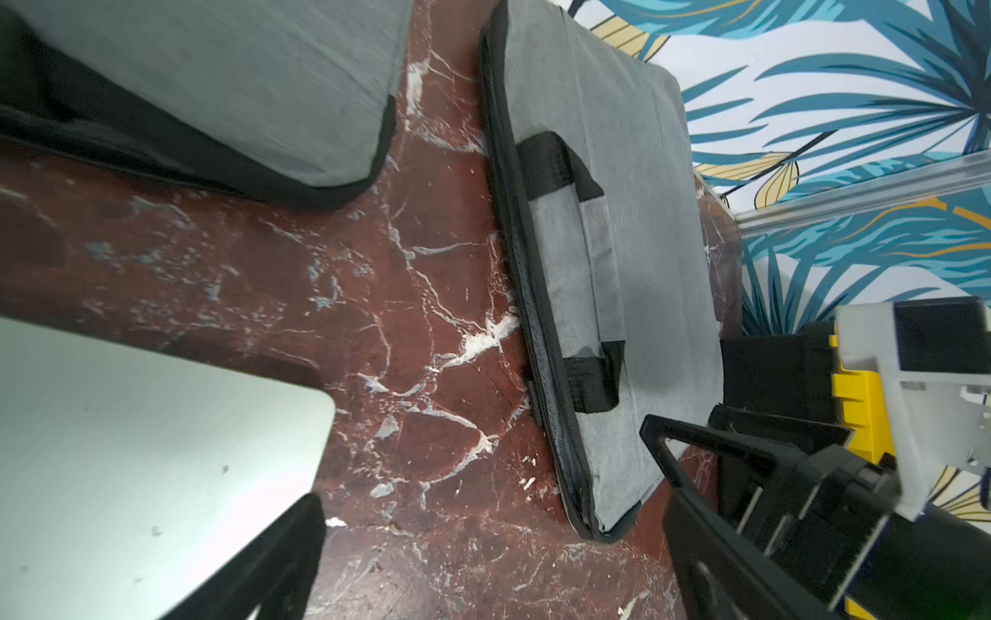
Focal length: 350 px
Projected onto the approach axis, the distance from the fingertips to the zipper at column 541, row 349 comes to 14 cm.
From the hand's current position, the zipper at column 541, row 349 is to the right.
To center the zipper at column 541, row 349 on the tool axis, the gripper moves 3 cm to the right and 5 cm down.
